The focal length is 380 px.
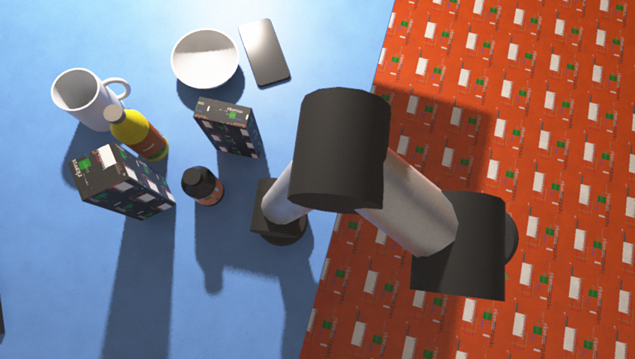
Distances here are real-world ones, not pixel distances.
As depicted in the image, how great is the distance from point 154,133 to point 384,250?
97.2cm

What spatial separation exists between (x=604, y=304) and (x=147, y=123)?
1.64m

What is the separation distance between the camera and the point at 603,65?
64.81 inches

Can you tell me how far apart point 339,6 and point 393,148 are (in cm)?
74.9

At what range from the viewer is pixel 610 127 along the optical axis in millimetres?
1575

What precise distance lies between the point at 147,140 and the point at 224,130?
0.506 ft

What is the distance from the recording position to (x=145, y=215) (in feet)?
2.37

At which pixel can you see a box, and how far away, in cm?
(229, 127), 62.9 cm

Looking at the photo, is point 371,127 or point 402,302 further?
point 402,302

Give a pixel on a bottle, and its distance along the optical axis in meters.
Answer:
[136, 132], 0.653 meters

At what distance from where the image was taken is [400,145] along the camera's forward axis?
1528 millimetres

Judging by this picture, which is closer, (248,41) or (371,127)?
(371,127)

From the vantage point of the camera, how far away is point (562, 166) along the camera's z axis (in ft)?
5.01

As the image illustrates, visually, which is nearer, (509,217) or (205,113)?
(509,217)

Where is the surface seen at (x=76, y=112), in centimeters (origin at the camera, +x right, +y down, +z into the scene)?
(-43.8, -12.2, 69.2)

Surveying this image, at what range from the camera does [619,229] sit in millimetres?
1471

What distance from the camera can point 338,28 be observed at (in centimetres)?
86.1

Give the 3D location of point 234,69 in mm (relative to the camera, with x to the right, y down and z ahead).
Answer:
(-170, -226, 783)

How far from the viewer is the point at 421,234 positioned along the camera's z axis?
0.983 ft

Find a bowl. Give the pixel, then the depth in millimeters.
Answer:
[204,58], 828 millimeters
